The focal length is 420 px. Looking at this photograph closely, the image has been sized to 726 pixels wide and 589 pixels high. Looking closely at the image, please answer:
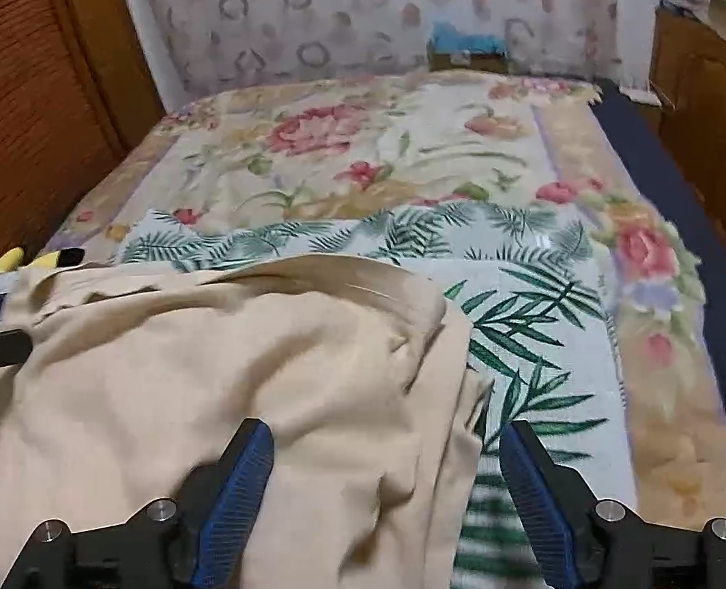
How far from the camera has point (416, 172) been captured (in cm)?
82.4

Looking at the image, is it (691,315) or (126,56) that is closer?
(691,315)

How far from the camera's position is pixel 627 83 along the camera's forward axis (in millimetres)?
1534

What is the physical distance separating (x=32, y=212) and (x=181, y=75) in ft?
4.582

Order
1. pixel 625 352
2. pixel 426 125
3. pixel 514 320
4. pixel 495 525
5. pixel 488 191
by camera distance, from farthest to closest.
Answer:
1. pixel 426 125
2. pixel 488 191
3. pixel 625 352
4. pixel 514 320
5. pixel 495 525

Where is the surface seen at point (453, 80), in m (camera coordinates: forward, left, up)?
(1.140, -0.263, 0.649)

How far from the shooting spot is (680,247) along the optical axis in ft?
1.937

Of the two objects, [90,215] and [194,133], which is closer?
[90,215]

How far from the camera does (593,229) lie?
25.29 inches

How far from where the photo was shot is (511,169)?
0.796 m

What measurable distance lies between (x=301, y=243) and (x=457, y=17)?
4.983 feet

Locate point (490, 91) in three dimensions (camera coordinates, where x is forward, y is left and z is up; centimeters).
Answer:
(105.9, -34.9, 57.9)

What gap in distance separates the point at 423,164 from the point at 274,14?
1.420m

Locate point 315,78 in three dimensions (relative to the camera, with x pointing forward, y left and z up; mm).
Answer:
(1863, 239, 1056)

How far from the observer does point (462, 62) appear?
1478mm

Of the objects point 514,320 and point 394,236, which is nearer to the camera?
point 514,320

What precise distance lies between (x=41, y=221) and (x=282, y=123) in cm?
73.4

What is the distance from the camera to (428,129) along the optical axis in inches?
37.43

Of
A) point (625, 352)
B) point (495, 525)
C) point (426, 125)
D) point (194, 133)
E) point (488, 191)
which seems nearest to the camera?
point (495, 525)

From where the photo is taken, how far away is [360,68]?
1.801 m

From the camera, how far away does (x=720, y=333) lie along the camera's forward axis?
47.1 cm

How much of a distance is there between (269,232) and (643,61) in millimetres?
1909

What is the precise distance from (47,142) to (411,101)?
1036mm
